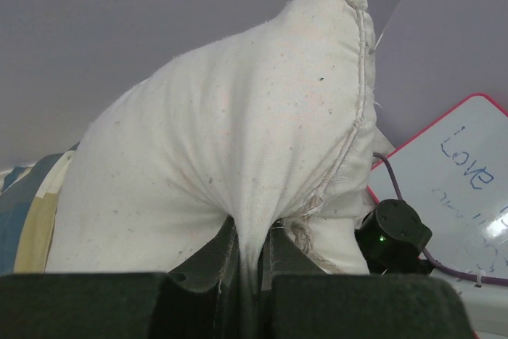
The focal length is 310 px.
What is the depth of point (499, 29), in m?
0.581
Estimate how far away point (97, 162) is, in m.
0.168
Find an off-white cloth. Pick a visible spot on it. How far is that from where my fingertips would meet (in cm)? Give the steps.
Where the fingertips would meet: pixel (257, 217), depth ~ 14.9 cm
Off-white cloth: pixel (242, 137), depth ~ 13.0 cm
Ahead = object depth - fingertip depth = 13.0 - 14.9 = -1.9 cm
Right of the fingertips ~ -0.5 cm
Down from the fingertips ~ -3.5 cm
Distance = sqrt(ahead**2 + right**2 + down**2) = sqrt((-1.9)**2 + (-0.5)**2 + (-3.5)**2) = 4.0 cm
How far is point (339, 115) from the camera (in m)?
0.144
